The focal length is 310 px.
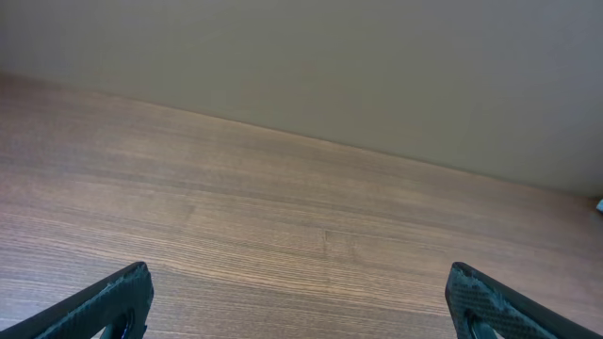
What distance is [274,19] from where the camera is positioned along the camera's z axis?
1.678ft

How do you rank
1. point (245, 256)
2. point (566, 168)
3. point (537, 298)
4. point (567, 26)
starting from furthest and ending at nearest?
point (566, 168) > point (567, 26) > point (537, 298) > point (245, 256)

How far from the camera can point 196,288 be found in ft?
0.909

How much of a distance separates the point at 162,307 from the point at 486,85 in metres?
0.625

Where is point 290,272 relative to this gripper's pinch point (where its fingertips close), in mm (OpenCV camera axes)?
(-11, 73, 225)

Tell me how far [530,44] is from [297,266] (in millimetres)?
557

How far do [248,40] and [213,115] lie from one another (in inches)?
6.43

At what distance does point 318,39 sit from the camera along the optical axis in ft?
1.735

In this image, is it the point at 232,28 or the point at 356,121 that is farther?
the point at 356,121

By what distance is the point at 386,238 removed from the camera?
406mm

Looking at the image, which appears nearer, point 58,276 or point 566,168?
point 58,276

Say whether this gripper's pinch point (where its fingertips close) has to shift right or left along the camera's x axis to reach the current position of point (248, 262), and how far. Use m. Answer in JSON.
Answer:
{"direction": "left", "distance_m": 0.055}

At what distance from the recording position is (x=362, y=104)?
0.595 metres

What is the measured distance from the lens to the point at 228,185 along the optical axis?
42.4cm

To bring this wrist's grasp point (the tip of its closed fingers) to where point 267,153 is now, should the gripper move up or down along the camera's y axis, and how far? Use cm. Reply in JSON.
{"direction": "up", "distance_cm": 6.4}

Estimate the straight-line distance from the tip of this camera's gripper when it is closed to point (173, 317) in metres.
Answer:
0.206

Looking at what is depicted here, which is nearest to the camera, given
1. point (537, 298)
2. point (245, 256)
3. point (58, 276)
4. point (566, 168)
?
point (58, 276)

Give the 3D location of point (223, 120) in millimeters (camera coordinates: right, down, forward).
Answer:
(-156, -100, 609)

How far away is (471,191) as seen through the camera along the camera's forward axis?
1.951 ft

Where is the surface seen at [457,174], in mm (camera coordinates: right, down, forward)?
(330, 9, 647)

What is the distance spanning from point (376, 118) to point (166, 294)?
1.589ft

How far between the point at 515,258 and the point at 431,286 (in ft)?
0.599

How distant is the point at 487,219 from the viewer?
51.4 cm

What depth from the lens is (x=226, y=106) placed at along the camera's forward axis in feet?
1.963

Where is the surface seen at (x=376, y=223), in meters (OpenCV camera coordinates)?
(0.105, 0.075, 0.431)

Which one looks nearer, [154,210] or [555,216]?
[154,210]

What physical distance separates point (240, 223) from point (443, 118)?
0.461m
